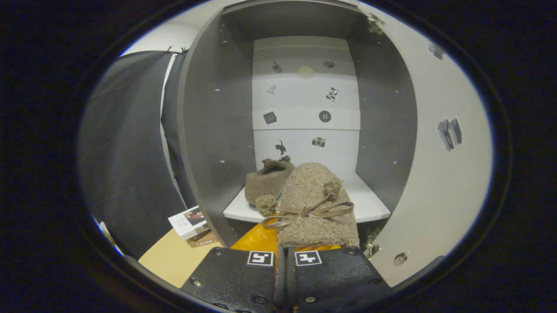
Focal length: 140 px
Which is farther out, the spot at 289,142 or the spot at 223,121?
spot at 289,142

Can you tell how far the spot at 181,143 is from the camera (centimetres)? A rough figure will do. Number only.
17

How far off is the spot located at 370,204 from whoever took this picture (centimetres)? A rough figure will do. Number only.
24

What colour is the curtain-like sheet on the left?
Black

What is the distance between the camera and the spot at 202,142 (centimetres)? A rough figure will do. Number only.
21

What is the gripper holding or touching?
Possibly the fuzzy brown item in front of it; contact isn't clear

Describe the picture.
A fisheye view shows two black gripper fingers with square markers in front of a grey, open-fronted cabinet holding a fuzzy brown item tied with a bow and a darker brown item beside it.

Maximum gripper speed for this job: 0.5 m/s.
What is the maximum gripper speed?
The maximum gripper speed is 0.5 m/s.

